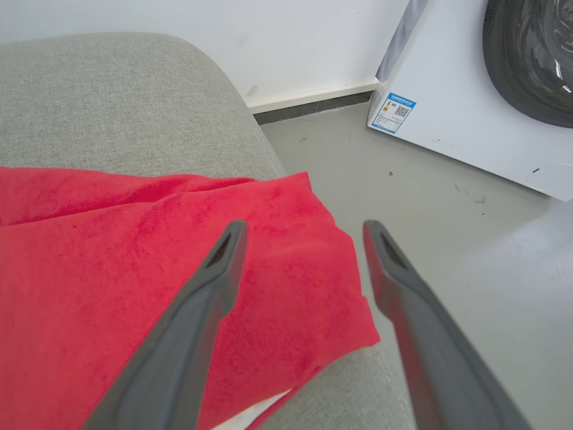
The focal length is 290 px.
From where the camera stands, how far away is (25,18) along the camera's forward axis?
382 mm

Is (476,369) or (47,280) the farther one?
(47,280)

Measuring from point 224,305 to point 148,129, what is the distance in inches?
8.01

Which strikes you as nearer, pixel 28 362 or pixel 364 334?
pixel 28 362

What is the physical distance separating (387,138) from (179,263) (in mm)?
821

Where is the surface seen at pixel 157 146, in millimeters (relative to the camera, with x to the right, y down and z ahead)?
(-101, -54, 231)

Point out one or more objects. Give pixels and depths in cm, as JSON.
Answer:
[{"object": "small blue-and-white label", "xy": [393, 113], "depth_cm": 75.0}, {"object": "white washing machine", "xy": [457, 137], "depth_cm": 76.7}]

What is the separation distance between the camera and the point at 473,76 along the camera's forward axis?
0.62m

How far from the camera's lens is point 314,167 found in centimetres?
76.3

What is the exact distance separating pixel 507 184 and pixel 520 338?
0.47 m

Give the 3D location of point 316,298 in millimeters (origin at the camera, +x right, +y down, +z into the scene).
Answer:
(18, 48, 168)

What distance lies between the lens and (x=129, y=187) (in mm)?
185

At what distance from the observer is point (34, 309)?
13.7 cm

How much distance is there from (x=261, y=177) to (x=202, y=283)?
0.17 metres

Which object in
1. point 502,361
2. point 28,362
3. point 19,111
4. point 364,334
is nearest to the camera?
point 28,362

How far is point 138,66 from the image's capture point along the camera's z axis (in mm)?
282

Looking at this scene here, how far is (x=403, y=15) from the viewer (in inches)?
25.32

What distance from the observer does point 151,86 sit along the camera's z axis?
0.882ft
